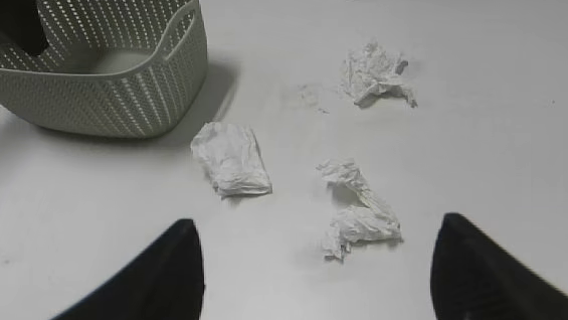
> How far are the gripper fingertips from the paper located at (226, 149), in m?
Around 0.313 m.
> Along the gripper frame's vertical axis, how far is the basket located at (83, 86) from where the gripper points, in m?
Down: 0.042 m.
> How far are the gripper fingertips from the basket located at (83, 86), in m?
Around 0.345 m.
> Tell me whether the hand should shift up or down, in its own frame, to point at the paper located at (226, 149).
Down.
